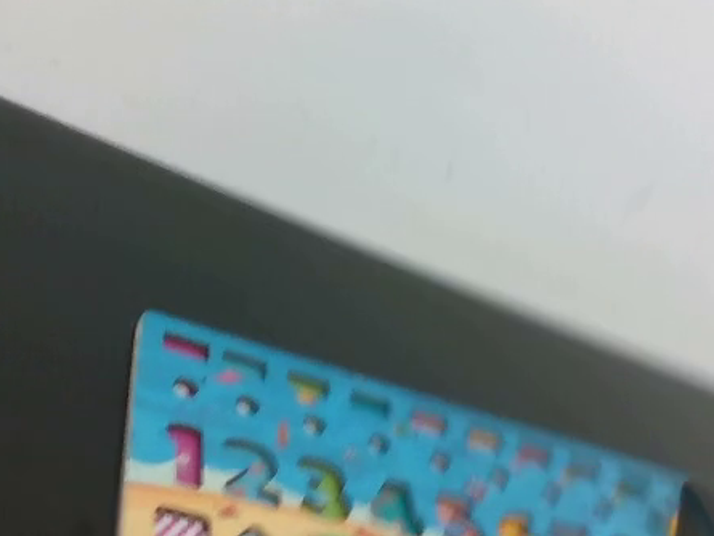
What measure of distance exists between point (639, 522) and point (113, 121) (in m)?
0.418

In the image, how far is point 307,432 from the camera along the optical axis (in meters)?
0.484

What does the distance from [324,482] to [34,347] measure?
146mm

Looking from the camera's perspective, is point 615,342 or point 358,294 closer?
point 358,294

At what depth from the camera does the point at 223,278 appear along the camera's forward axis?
0.567 m

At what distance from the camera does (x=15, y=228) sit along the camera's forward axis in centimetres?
50.4

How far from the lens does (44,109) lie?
64.0 centimetres

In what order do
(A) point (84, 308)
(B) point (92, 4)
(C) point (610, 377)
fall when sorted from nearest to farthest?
(A) point (84, 308)
(B) point (92, 4)
(C) point (610, 377)

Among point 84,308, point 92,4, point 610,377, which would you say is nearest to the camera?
point 84,308

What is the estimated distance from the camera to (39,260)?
493mm

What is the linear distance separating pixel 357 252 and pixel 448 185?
0.280ft

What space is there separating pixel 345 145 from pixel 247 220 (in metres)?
0.092

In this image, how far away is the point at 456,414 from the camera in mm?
569

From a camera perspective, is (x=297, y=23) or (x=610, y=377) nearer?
(x=297, y=23)

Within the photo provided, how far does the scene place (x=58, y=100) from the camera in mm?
638

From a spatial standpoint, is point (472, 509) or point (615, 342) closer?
point (472, 509)

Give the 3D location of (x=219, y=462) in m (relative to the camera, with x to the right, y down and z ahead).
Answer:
(-0.062, 0.087, 0.436)

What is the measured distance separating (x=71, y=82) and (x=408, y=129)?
223 millimetres

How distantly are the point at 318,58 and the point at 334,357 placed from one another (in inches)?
8.16

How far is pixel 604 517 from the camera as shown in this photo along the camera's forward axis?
56.4 cm

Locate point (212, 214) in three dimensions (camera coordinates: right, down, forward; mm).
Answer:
(-91, -34, 622)

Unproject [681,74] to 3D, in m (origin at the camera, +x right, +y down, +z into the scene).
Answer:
(0.228, -0.136, 0.690)

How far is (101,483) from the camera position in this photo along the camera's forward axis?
0.397 metres
